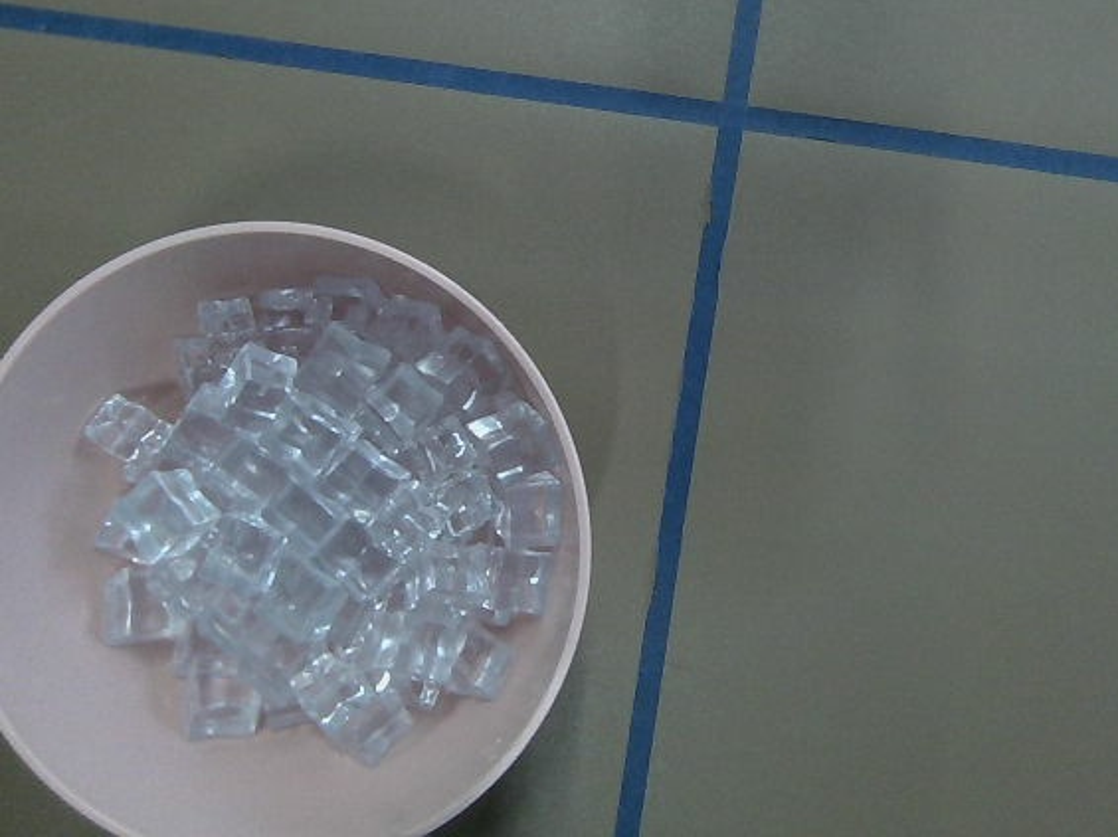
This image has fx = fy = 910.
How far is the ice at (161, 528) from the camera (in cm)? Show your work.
Physical size ≈ 2.7 cm
Opposite edges: (129, 493), (182, 551)
Size in pixels = √((182 - 129)² + (551 - 493)²) = 79 px
Distance from the camera = focal length · physical size / size in pixels = 910 · 2.7 / 79 = 31.1 cm
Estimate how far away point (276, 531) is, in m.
0.324
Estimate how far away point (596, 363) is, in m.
0.378
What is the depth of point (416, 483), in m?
0.324
